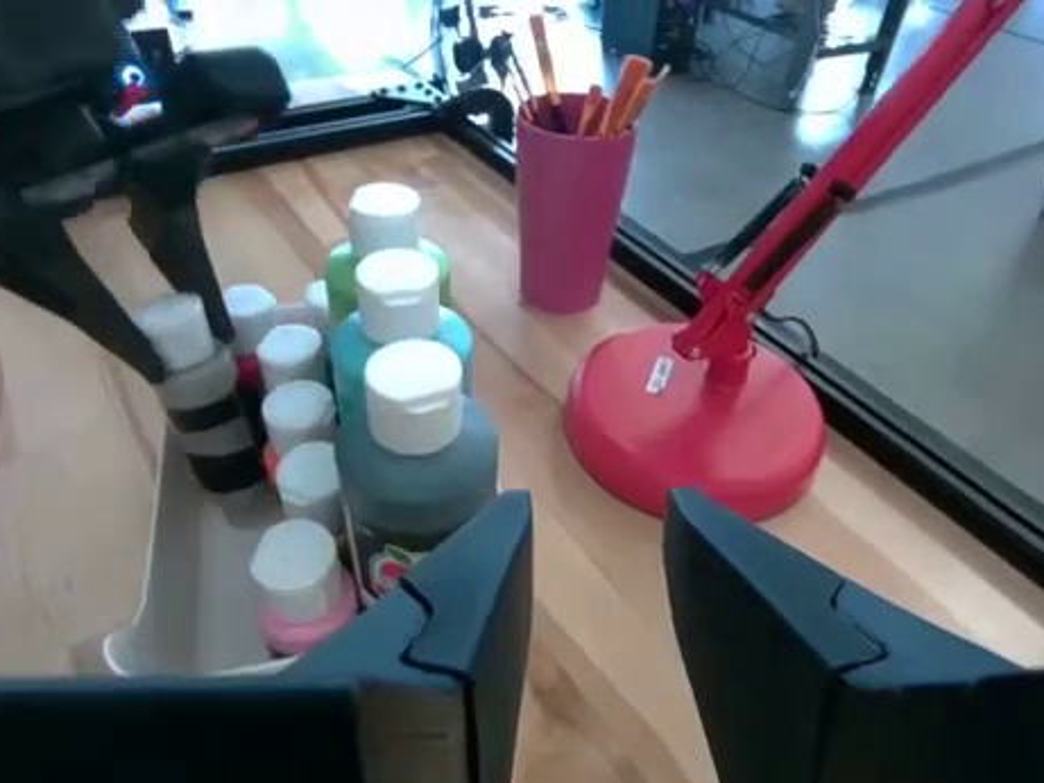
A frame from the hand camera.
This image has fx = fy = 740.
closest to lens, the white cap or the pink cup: the white cap
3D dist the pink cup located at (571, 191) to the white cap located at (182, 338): 25 centimeters
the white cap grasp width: 2 centimeters
